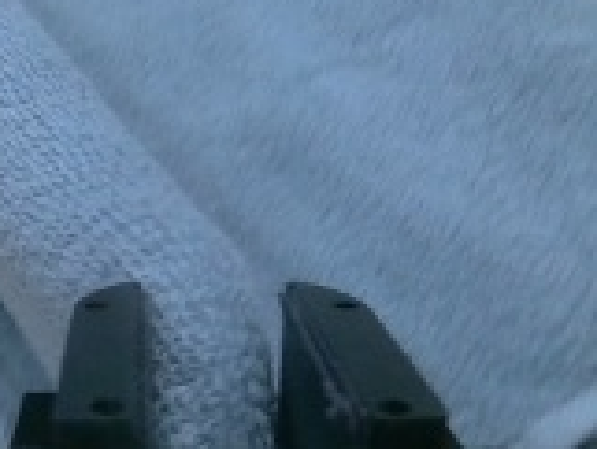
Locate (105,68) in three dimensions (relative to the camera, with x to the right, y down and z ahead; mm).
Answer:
(-56, -45, 231)

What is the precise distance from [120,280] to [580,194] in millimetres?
115

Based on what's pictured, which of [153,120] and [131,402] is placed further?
[153,120]

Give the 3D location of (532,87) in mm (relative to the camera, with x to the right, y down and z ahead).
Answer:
(54, -32, 212)

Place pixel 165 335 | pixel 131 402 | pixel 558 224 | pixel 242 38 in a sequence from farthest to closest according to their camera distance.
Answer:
pixel 242 38 → pixel 558 224 → pixel 165 335 → pixel 131 402

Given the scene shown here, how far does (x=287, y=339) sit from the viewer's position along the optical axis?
10.1 centimetres

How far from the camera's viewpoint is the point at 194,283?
0.111 meters

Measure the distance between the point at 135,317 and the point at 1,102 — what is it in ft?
0.243

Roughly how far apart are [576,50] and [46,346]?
150 mm

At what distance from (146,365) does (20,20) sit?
108 mm

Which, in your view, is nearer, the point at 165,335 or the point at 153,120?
the point at 165,335

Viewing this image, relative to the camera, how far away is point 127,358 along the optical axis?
0.083 metres

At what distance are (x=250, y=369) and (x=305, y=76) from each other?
13.2 centimetres

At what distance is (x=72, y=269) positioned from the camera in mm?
116

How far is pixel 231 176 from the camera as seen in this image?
20.1 centimetres

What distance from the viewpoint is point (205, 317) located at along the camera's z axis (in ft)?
0.351

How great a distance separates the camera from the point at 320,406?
0.282 feet

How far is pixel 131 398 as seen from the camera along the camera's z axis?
0.074m

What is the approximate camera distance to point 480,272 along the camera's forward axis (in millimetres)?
178

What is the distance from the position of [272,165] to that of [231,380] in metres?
0.106

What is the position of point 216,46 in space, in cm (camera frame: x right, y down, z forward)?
(-2.4, -5.0, 23.3)

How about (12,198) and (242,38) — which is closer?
(12,198)

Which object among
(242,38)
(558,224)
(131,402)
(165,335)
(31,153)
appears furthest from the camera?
(242,38)
